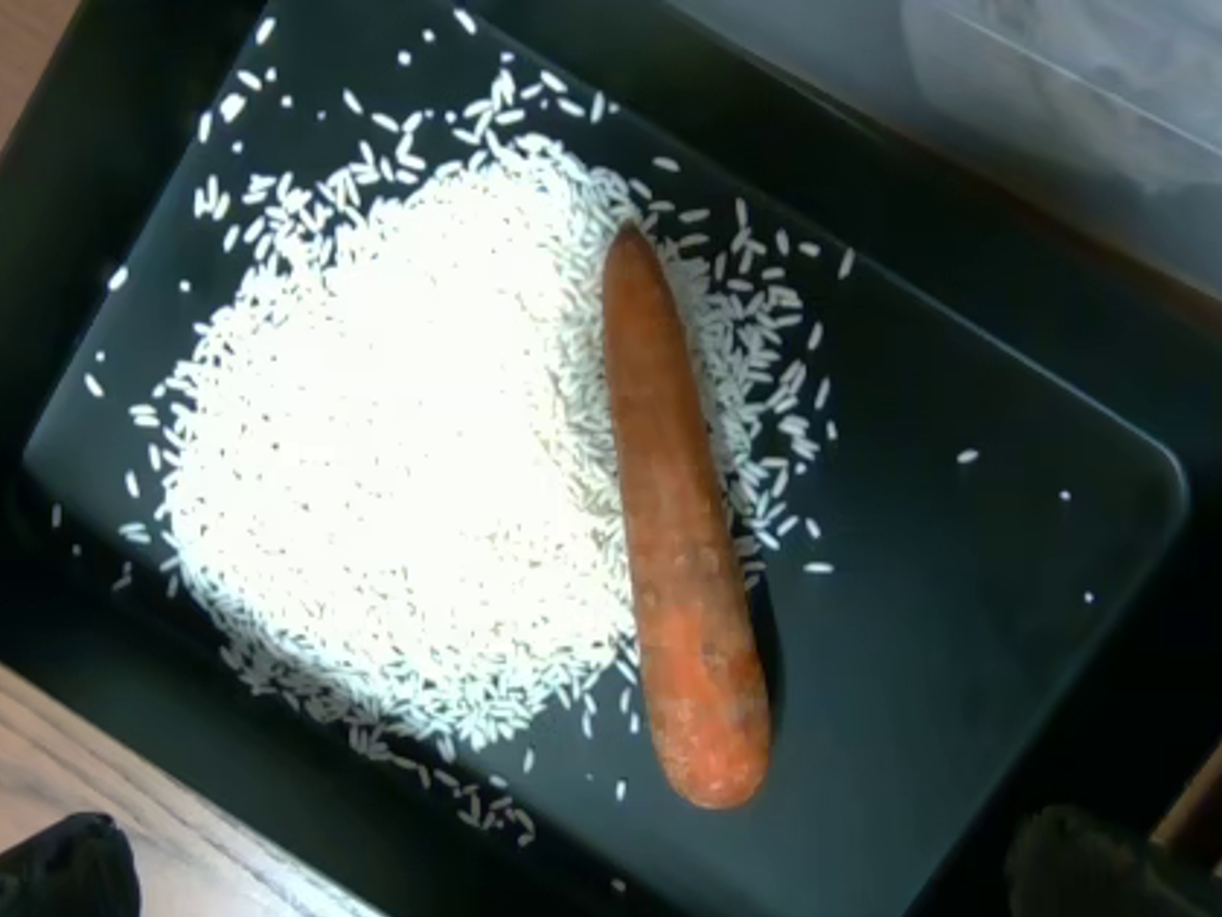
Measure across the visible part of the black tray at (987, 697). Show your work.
Real size ≈ 26.9 cm
Opposite edges: (16, 134), (1077, 803)
Apparent size = √((1077 - 16)² + (803 - 134)²) = 1254 px
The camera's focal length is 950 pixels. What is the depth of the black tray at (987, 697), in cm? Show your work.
Distance from the camera = focal length × real size / apparent size = 950 × 26.9 / 1254 = 20.4 cm
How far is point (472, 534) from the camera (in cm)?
22.9
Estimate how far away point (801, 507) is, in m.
0.223
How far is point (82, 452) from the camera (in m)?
0.237
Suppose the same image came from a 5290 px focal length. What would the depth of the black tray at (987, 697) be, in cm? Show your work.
Distance from the camera = focal length × real size / apparent size = 5290 × 26.9 / 1254 = 113.5 cm
